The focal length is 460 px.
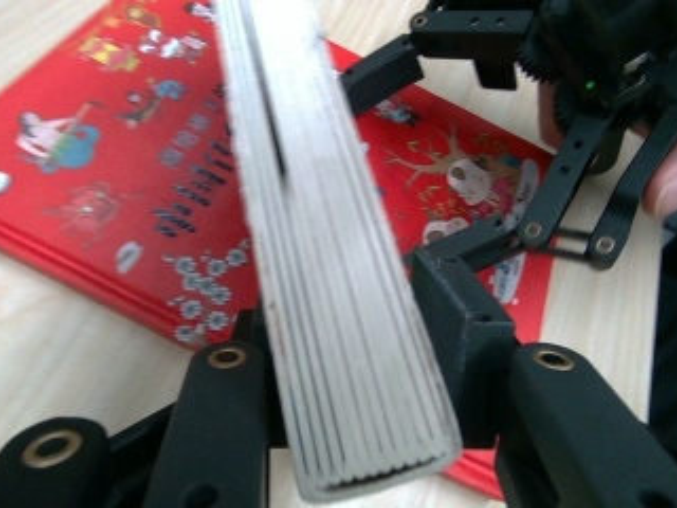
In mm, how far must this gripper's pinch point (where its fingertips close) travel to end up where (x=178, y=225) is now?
94

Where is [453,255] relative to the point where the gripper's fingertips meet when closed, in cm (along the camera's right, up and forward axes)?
(3.7, 0.7, 5.5)

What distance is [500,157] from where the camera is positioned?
241mm

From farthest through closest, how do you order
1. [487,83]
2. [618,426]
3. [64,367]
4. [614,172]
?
[614,172]
[487,83]
[64,367]
[618,426]

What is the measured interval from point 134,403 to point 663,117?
20.2 cm

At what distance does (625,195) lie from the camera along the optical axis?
15.5 cm

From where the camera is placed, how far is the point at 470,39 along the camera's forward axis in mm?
185

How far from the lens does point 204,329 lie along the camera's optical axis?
6.39 inches

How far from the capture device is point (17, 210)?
163 millimetres

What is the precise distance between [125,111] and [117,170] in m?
0.031

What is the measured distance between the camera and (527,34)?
0.176 metres

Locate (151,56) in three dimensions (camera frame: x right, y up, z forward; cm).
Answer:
(-8.7, 9.2, 20.9)

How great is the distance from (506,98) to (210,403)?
26.9cm

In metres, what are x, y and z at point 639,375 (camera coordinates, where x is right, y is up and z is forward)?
(0.138, -0.056, 0.214)

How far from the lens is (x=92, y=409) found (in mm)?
151

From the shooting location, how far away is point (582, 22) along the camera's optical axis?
16.3 centimetres

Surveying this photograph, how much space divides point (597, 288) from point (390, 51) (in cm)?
15.2

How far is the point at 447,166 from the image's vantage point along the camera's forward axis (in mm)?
227

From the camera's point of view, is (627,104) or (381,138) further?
(381,138)

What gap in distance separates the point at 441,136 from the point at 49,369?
199mm

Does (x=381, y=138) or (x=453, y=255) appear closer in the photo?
(x=453, y=255)

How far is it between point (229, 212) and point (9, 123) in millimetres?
94

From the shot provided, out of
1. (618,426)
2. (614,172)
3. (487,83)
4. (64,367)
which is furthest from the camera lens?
(614,172)

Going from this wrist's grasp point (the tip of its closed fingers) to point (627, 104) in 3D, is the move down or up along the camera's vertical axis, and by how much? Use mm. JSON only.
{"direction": "up", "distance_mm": 59}

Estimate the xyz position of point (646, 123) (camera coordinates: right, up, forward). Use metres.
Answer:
(0.111, 0.047, 0.168)

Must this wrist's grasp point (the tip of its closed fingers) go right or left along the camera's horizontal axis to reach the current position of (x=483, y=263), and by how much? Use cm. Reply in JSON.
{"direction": "right", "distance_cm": 4.9}

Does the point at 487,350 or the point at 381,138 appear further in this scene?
the point at 381,138
